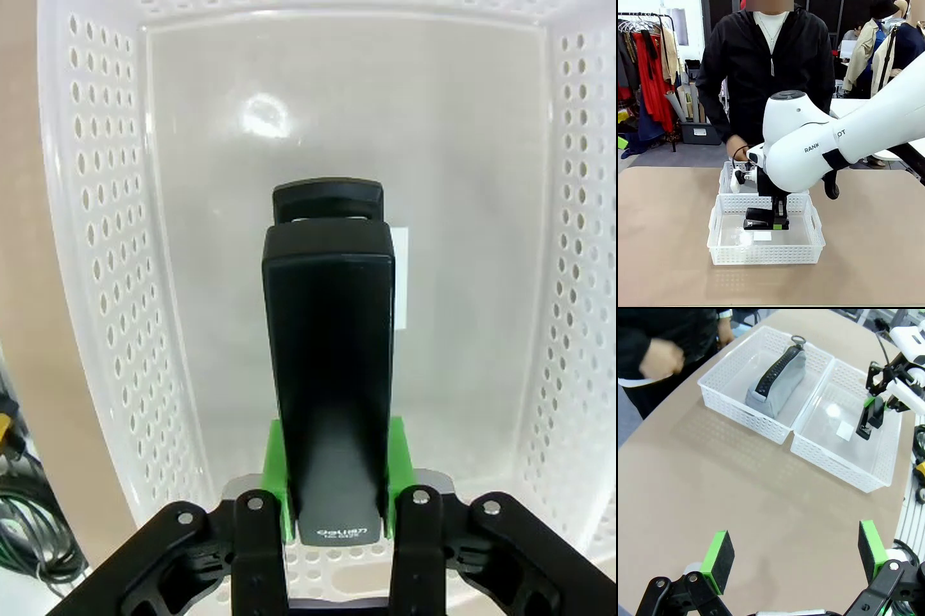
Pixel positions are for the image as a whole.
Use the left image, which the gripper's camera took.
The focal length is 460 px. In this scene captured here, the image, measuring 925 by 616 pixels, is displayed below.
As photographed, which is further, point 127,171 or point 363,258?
point 127,171

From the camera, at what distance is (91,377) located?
0.15 m

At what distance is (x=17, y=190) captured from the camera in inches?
7.56

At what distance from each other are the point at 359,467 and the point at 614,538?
0.21 meters

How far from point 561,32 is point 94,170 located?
0.20 metres

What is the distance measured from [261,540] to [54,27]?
0.15 m

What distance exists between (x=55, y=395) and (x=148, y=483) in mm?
95

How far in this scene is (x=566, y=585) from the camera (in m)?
0.07

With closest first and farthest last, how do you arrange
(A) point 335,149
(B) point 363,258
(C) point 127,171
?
(B) point 363,258, (C) point 127,171, (A) point 335,149

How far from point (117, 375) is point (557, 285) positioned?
8.04 inches

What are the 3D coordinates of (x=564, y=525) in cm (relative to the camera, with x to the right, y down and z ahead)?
(13.9, 12.0, 21.0)

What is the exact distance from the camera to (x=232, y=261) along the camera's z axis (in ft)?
0.69

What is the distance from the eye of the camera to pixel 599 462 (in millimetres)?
184

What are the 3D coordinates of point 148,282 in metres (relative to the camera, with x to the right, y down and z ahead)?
(-0.069, -0.011, 0.195)

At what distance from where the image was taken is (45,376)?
0.23m

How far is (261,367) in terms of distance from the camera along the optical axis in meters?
0.23

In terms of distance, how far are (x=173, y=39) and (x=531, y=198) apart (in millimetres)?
181

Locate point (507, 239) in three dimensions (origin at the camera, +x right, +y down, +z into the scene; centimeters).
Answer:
(9.7, -3.4, 21.2)

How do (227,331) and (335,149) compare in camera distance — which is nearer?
(335,149)

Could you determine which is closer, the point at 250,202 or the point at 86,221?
the point at 86,221

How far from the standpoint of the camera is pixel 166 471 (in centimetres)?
19.8

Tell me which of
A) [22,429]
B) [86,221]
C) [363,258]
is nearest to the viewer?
[363,258]

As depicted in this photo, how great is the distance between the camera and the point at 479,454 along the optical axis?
25.5cm
